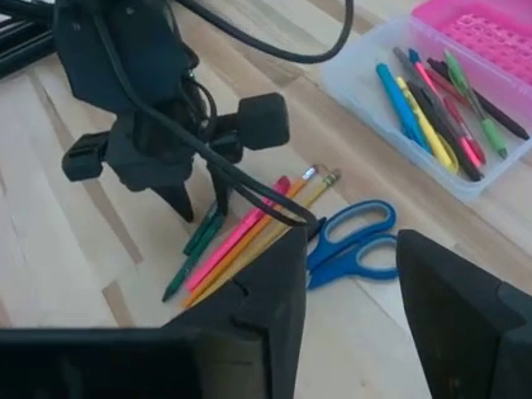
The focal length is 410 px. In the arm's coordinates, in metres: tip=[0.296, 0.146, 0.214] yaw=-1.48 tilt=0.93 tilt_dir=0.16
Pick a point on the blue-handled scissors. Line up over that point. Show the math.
Blue-handled scissors: at (333, 259)
Where the gripper would land: (355, 367)
Gap right in the picture ≈ -0.014 m
Gap up in the picture ≈ 0.085 m
Picture right, in the arm's axes = (cos(yaw), sin(yaw)) = (cos(-1.48), sin(-1.48)) = (0.091, -0.996)
Picture up, in the arm's axes = (-sin(yaw), cos(yaw)) = (0.996, 0.091)
Move = gap right × picture right + gap up × picture up = -0.014 × (0.091, -0.996) + 0.085 × (0.996, 0.091) = (0.083, 0.022) m
Goal = tip + move = (0.296, 0.146) + (0.083, 0.022) = (0.379, 0.168) m
Length of the move = √(0.083² + 0.022²) = 0.086 m
Already lined up (within 0.02 m)? 0.086 ≥ 0.02, so no
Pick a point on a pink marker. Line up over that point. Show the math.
Pink marker: at (255, 214)
Where the gripper would land: (355, 367)
Gap right in the picture ≈ -0.087 m
Gap up in the picture ≈ 0.129 m
Picture right, in the arm's axes = (cos(yaw), sin(yaw)) = (cos(-1.48), sin(-1.48)) = (0.091, -0.996)
Picture up, in the arm's axes = (-sin(yaw), cos(yaw)) = (0.996, 0.091)
Move = gap right × picture right + gap up × picture up = -0.087 × (0.091, -0.996) + 0.129 × (0.996, 0.091) = (0.121, 0.098) m
Goal = tip + move = (0.296, 0.146) + (0.121, 0.098) = (0.417, 0.244) m
Length of the move = √(0.121² + 0.098²) = 0.156 m
Already lined up (within 0.02 m)? 0.156 ≥ 0.02, so no
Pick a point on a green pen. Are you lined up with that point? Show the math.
Green pen: at (455, 70)
Where the gripper would land: (355, 367)
Gap right in the picture ≈ 0.119 m
Gap up in the picture ≈ 0.283 m
Picture right, in the arm's axes = (cos(yaw), sin(yaw)) = (cos(-1.48), sin(-1.48)) = (0.091, -0.996)
Picture up, in the arm's axes = (-sin(yaw), cos(yaw)) = (0.996, 0.091)
Move = gap right × picture right + gap up × picture up = 0.119 × (0.091, -0.996) + 0.283 × (0.996, 0.091) = (0.293, -0.093) m
Goal = tip + move = (0.296, 0.146) + (0.293, -0.093) = (0.589, 0.053) m
Length of the move = √(0.293² + (-0.093)²) = 0.307 m
Lined up (within 0.02 m)? 0.307 ≥ 0.02, so no
